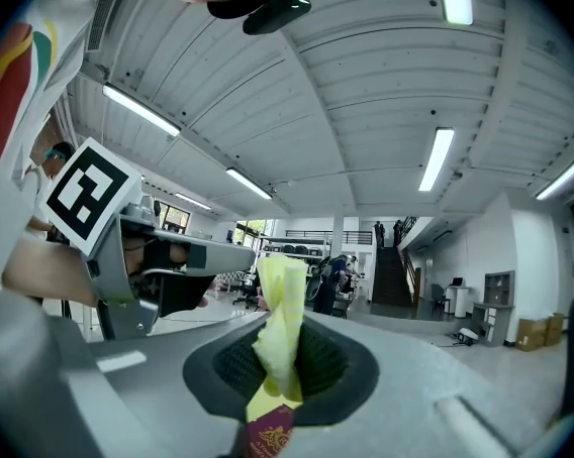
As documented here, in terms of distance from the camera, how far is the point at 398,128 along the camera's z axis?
145.5 centimetres

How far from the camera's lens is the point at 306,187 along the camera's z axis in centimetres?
322.0

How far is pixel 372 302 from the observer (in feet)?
13.947

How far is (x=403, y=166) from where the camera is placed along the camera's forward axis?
200.2 centimetres

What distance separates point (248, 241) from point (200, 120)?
14.014ft

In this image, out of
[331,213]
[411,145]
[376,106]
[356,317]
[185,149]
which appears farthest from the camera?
[331,213]

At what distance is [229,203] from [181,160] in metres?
2.098

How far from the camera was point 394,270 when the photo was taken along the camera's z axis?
4.681 m

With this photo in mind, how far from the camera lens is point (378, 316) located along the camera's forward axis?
107.89 inches

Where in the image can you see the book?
(269, 442)

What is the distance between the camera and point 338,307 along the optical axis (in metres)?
2.914

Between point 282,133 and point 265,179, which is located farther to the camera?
point 265,179

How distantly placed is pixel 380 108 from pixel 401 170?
1260 mm

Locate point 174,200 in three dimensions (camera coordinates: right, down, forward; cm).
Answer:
(-394.7, -104.7, 459.3)

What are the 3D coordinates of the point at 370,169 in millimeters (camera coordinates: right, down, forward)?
(1318, -946, 2170)

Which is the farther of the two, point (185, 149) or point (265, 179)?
point (265, 179)

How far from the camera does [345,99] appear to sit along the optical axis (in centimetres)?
132.3

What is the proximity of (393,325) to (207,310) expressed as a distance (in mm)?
3782
